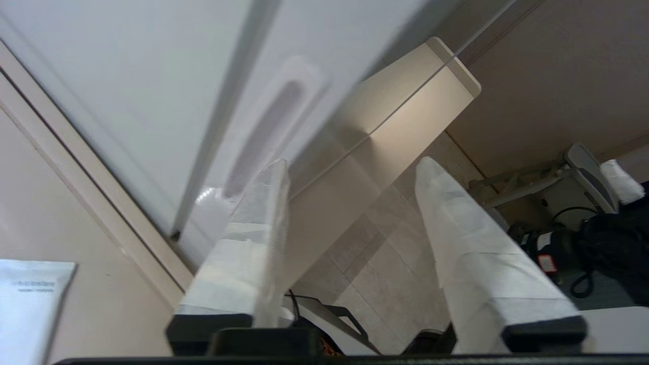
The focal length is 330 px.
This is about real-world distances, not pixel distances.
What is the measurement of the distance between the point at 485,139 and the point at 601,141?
557mm

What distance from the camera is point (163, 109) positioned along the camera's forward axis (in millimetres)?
236

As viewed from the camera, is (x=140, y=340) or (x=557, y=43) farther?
(x=557, y=43)

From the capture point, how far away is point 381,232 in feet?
5.653

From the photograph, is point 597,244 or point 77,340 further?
point 597,244

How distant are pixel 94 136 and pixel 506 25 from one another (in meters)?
1.975

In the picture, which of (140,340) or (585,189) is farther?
(585,189)

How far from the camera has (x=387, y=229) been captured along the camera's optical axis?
1.757 m

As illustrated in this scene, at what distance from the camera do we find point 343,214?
20.11 inches

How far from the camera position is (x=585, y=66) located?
5.155 feet

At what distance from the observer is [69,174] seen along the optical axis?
0.336 m

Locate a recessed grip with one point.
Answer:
(263,137)

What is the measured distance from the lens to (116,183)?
0.349 metres

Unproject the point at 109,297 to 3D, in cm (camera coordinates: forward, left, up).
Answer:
(32.2, 21.0, -10.7)

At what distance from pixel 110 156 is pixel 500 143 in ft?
6.915

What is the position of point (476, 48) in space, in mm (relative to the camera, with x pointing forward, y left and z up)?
(1846, -858, 784)

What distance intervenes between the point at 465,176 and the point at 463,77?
4.718 ft

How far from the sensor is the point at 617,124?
1.595 meters
